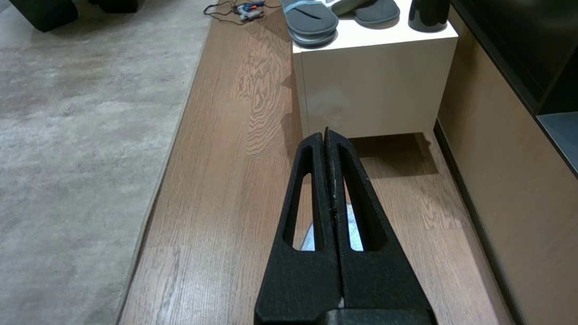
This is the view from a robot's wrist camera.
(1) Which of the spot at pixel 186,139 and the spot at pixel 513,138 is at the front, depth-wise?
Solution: The spot at pixel 513,138 is in front.
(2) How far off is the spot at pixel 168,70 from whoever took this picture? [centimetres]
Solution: Maybe 152.3 cm.
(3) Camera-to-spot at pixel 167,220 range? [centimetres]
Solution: I'd say 99.5 cm.
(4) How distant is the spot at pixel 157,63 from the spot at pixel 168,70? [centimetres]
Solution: About 9.0 cm, straight-line.
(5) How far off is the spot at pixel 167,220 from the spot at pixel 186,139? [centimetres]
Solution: ~33.2 cm
